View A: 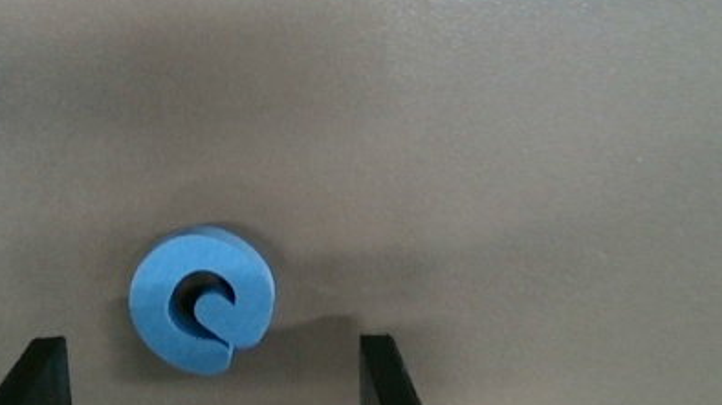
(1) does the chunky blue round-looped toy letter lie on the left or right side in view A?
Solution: left
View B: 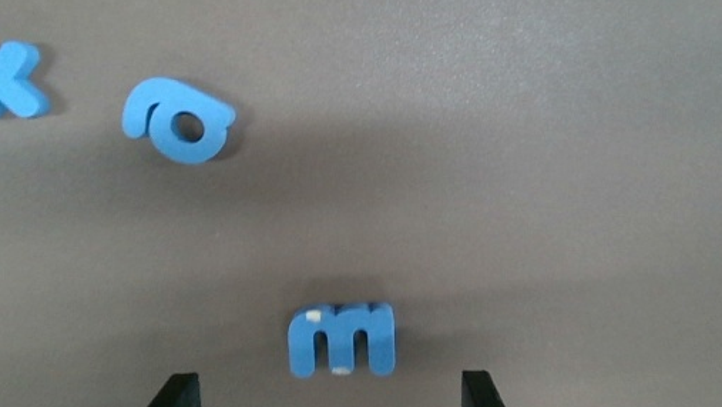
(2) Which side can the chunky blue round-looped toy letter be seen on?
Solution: left
